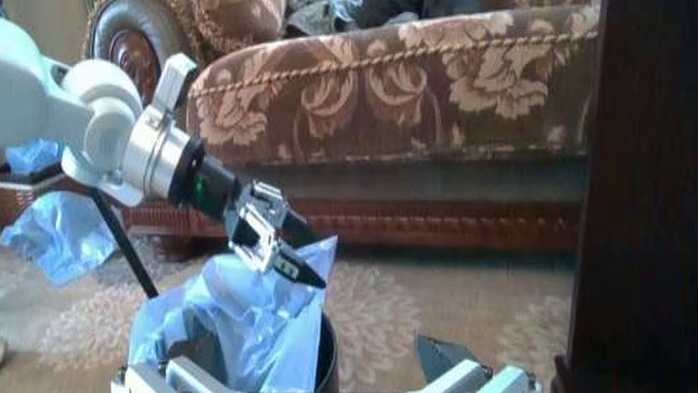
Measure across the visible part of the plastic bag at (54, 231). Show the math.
Physical size ≈ 29.8 cm
Opposite edges: (30, 205), (89, 269)
Size in pixels = √((89 - 30)² + (269 - 205)²) = 87 px
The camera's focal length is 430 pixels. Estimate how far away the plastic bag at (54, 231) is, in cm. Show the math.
Distance = focal length × physical size / size in pixels = 430 × 29.8 / 87 = 147.3 cm
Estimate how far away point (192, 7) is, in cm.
117.4
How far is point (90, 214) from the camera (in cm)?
149.8
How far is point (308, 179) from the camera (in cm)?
110.8
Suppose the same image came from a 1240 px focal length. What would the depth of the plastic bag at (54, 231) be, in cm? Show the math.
Distance = focal length × physical size / size in pixels = 1240 × 29.8 / 87 = 424.7 cm
